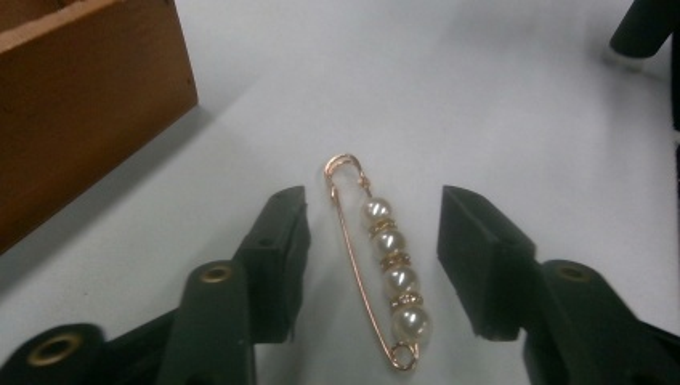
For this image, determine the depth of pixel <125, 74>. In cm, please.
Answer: 11.1 cm
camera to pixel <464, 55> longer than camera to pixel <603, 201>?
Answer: yep
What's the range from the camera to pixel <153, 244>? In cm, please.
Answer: 11.2 cm
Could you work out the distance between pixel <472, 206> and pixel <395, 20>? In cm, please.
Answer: 16.0 cm
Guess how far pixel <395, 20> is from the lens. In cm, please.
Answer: 20.6 cm
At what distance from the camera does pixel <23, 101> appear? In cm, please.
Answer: 8.9 cm
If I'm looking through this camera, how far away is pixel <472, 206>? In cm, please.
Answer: 8.6 cm
